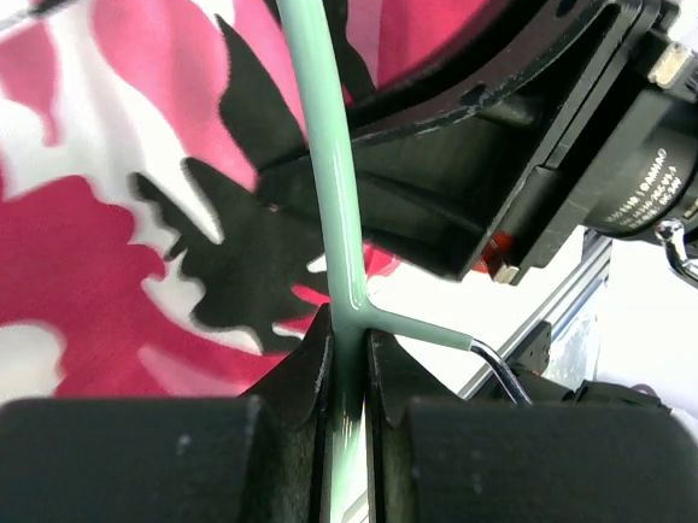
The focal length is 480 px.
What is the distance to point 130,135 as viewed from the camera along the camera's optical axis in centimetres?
15.0

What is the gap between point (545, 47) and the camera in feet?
0.42

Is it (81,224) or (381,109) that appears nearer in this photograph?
(81,224)

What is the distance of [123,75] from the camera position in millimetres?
143

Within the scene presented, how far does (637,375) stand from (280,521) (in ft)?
2.77

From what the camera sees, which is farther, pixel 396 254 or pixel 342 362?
pixel 396 254

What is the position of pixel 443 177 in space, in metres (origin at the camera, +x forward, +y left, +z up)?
(0.165, -0.033, 0.029)

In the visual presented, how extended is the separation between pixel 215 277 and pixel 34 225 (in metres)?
0.07

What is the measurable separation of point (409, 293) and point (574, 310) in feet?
1.25

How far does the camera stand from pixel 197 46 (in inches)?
6.08

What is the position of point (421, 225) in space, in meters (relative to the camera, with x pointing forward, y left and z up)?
(0.177, -0.027, 0.013)

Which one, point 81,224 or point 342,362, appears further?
point 81,224

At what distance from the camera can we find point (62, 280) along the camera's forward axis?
151 millimetres

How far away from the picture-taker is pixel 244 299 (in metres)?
0.21

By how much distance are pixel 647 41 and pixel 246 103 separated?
12.8 cm

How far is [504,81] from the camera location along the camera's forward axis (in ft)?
0.45

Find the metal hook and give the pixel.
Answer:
[502, 371]

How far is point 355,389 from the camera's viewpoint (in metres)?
0.11
